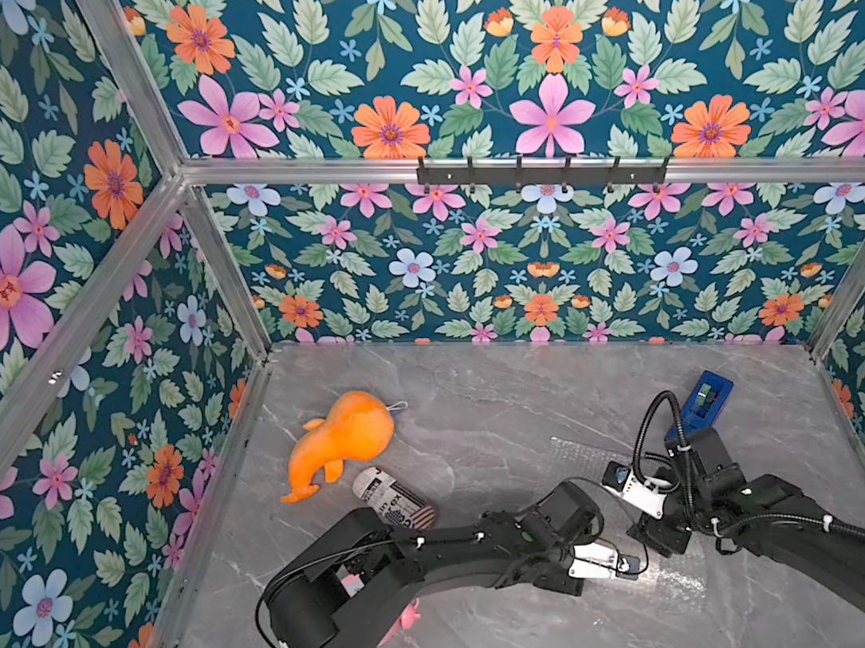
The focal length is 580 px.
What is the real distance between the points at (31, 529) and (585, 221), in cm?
91.9
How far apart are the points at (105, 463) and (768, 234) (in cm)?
114.0
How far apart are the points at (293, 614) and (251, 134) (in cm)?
76.8
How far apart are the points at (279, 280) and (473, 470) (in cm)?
53.8
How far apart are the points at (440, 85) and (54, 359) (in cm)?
62.1
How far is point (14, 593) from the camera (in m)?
0.671
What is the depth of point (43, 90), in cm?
70.5
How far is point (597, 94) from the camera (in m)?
0.864
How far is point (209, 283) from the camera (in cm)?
108.4
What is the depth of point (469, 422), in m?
1.109
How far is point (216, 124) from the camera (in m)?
0.903
